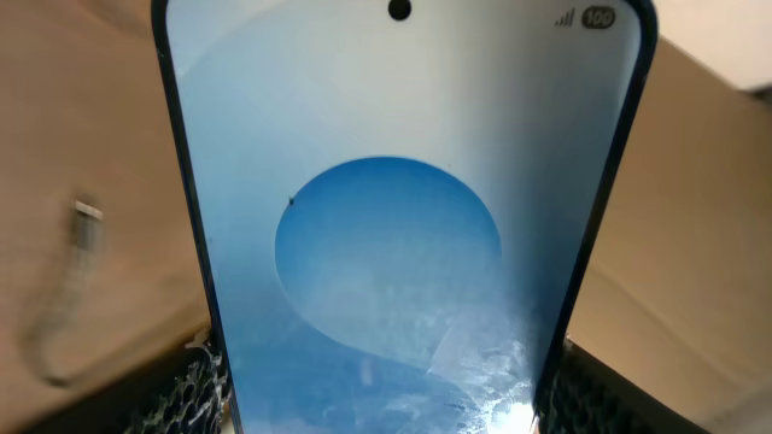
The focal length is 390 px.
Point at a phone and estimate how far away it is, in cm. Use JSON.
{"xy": [401, 127], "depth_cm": 6.7}
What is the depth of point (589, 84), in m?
0.063
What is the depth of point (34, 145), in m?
0.174
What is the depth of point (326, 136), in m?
0.067
